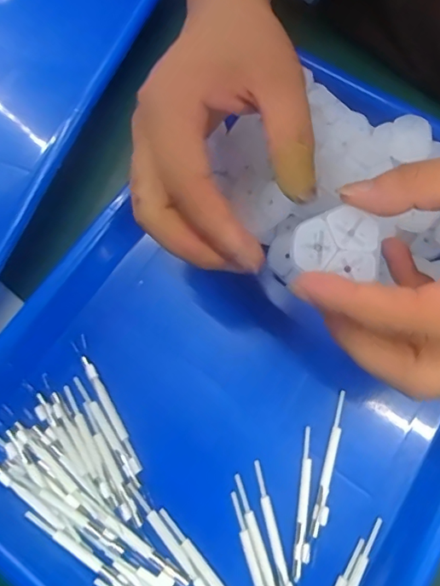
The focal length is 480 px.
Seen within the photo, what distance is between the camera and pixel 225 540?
0.276 metres

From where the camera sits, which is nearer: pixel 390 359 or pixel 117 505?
pixel 390 359

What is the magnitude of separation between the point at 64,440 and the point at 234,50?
22.9cm

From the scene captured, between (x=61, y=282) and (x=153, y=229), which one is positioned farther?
(x=61, y=282)

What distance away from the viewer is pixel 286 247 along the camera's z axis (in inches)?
11.27

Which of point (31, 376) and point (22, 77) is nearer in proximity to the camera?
point (31, 376)

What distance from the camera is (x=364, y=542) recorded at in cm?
26.4

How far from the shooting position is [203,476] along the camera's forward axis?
0.285 metres

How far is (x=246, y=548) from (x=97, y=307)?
0.155 metres

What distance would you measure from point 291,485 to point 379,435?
5.4 centimetres

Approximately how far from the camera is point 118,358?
1.007 feet

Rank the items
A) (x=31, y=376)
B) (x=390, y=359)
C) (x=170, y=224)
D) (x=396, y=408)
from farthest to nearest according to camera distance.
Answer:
1. (x=31, y=376)
2. (x=396, y=408)
3. (x=170, y=224)
4. (x=390, y=359)

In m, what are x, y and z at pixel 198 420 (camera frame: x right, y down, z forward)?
(-0.010, 0.069, 0.294)

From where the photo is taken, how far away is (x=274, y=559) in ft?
0.879

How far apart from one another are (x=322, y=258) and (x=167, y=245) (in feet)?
0.250

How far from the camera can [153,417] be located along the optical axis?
0.297 metres

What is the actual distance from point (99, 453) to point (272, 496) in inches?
3.80

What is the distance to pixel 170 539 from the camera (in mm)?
280

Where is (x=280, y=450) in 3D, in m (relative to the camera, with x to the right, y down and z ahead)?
(0.035, 0.083, 0.281)

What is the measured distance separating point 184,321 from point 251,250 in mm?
113

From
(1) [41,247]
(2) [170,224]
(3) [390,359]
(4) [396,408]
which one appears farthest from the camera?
(1) [41,247]

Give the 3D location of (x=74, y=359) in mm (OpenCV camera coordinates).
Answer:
(-83, 36, 309)

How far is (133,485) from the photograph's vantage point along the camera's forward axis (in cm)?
28.8
